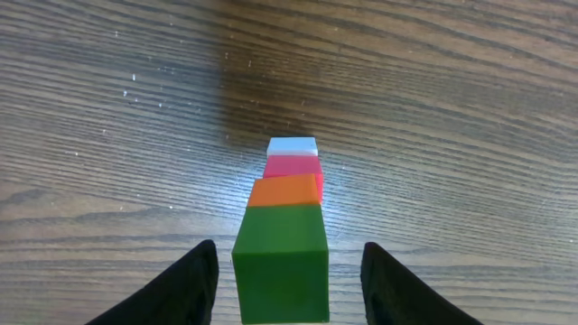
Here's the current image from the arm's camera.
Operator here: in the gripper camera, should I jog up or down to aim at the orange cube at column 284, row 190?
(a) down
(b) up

b

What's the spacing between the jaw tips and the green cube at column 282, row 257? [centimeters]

2.1 centimetres

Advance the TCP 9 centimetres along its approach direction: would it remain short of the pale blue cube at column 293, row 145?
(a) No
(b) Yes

a

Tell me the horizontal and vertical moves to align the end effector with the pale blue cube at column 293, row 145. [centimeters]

right by 0.1 centimetres, then up by 0.8 centimetres

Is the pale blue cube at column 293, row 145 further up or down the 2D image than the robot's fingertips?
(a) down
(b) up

b

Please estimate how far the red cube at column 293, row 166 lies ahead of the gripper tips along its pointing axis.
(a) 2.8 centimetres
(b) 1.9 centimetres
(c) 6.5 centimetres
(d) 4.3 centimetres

d

